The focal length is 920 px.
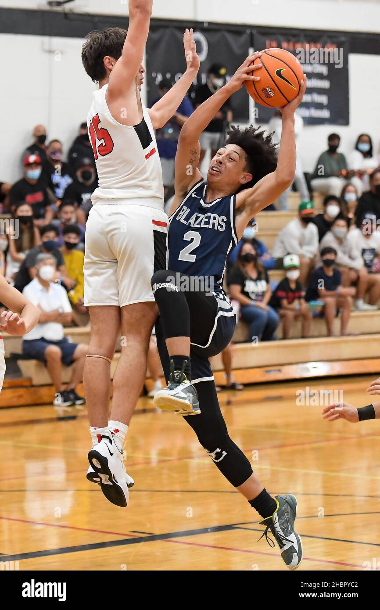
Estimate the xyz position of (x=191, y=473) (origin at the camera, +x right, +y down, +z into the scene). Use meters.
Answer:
(0.01, 1.31, 7.11)

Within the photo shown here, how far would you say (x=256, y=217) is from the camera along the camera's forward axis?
46.9 ft

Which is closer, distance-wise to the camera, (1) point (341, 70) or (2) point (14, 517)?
(2) point (14, 517)

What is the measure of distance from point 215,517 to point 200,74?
1049 centimetres

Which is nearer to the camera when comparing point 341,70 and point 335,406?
point 335,406

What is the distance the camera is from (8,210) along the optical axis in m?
12.2

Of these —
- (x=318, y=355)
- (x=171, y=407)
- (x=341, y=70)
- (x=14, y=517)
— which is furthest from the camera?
(x=341, y=70)

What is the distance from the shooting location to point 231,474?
14.7 ft

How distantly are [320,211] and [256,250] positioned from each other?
379 cm

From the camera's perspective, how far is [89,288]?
173 inches

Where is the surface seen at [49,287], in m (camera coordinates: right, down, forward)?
(-1.62, -0.21, 10.61)

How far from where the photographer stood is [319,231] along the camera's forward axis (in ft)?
45.0

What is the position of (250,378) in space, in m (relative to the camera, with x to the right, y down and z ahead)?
(0.80, 0.97, 12.02)

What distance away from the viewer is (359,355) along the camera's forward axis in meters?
13.0

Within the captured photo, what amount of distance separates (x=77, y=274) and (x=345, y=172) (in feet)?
20.3

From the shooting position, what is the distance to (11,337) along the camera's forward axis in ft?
36.2

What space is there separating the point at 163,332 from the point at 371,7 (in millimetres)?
14927

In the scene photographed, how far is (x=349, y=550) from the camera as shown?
479 cm

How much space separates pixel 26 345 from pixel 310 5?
9595 millimetres

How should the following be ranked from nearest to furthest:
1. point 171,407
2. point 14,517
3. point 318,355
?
point 171,407 → point 14,517 → point 318,355

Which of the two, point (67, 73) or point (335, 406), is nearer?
point (335, 406)

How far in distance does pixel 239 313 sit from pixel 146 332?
756 centimetres

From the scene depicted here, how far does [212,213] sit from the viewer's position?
14.8ft
